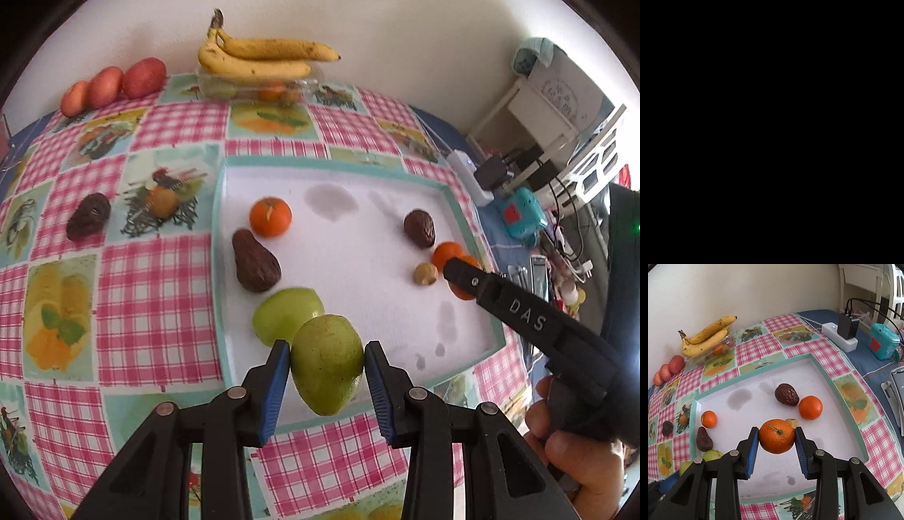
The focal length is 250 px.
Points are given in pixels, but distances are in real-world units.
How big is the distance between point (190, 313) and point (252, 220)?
90 mm

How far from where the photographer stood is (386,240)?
0.255m

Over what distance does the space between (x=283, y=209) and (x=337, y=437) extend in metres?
0.192

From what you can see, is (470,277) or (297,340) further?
(470,277)

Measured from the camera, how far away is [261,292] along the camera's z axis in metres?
0.178

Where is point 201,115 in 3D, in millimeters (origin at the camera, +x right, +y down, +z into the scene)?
(-161, -219, 240)

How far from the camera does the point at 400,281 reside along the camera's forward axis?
9.51 inches

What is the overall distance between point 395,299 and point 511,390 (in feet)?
0.779

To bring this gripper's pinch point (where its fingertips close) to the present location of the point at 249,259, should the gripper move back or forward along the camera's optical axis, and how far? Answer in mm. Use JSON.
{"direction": "forward", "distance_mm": 42}

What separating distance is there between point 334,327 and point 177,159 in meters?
0.246

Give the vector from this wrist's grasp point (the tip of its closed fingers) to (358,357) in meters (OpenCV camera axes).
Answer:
(0.016, 0.001, -0.020)

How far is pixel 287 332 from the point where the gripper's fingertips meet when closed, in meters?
0.035

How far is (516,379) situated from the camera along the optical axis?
0.257m

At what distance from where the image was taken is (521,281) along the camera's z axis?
0.327m

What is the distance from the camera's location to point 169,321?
162 mm

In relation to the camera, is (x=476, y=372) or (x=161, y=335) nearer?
(x=161, y=335)

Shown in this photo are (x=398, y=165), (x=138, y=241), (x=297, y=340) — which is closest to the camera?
(x=297, y=340)

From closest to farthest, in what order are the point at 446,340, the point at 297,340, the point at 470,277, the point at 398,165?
1. the point at 297,340
2. the point at 470,277
3. the point at 446,340
4. the point at 398,165

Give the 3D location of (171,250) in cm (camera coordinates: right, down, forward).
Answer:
(-13.1, -2.7, 18.1)

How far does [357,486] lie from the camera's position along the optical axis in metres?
0.154

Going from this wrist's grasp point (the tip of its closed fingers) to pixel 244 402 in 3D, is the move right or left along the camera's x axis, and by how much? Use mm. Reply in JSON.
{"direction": "left", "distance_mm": 25}

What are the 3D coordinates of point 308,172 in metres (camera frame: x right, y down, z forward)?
(-0.017, -0.116, 0.241)

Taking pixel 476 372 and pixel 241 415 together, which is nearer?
pixel 241 415

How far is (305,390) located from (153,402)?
5.05 inches

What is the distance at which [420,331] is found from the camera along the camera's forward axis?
0.751 feet

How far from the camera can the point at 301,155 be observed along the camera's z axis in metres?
0.259

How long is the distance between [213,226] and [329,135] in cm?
21.6
